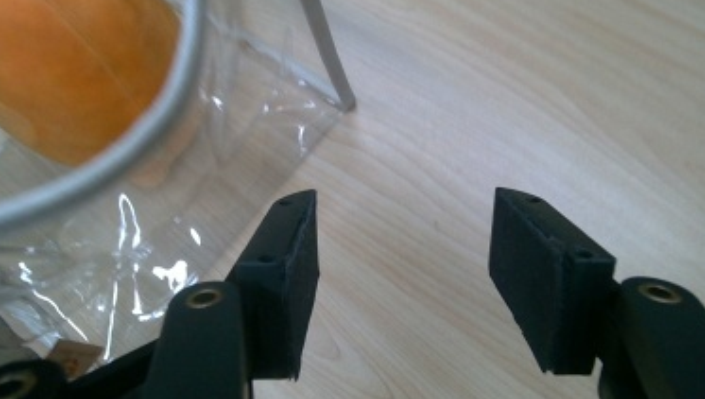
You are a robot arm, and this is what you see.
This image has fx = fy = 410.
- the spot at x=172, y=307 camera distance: 7 centimetres
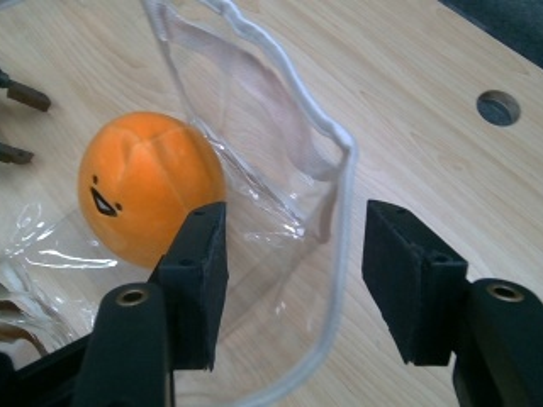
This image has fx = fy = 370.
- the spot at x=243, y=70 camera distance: 25 centimetres
